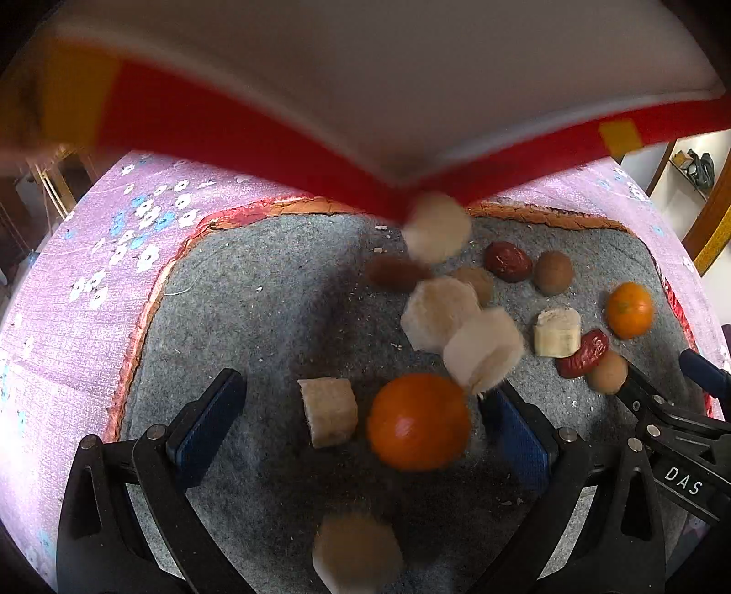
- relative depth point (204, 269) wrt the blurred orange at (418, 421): 7 cm
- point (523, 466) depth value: 6 cm
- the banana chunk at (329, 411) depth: 9 cm
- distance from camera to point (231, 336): 12 cm
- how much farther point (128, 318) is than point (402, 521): 5 cm
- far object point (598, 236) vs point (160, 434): point (598, 236)
